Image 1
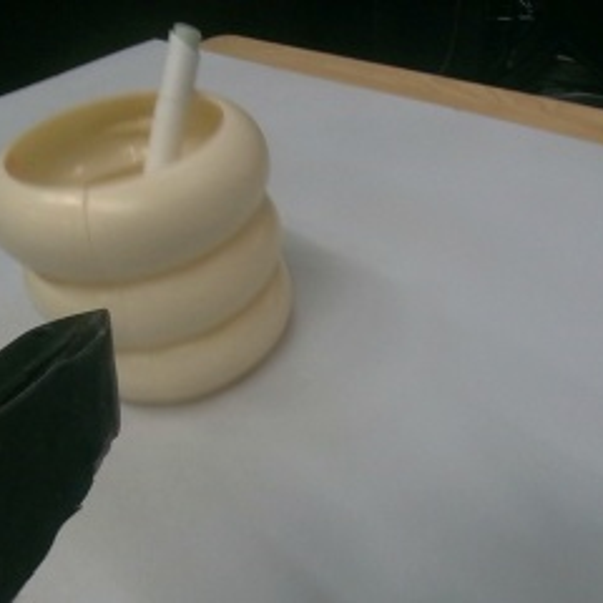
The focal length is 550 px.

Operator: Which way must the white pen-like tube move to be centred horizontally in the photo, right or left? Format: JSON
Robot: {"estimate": "right"}
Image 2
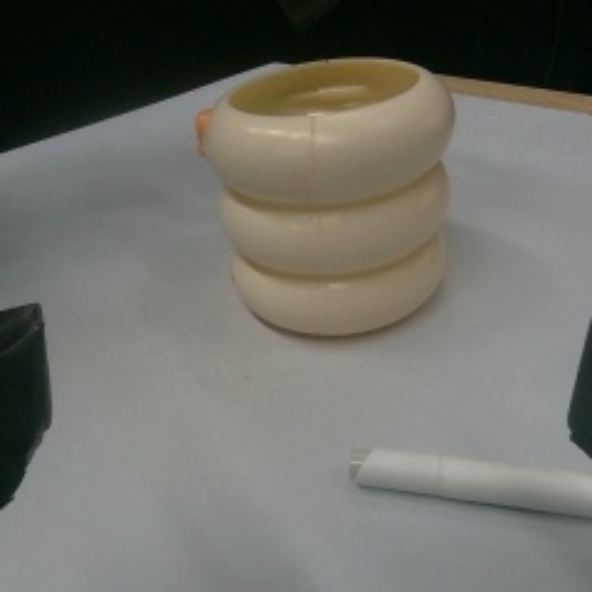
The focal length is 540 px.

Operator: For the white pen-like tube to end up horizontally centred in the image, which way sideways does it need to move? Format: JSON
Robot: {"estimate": "left"}
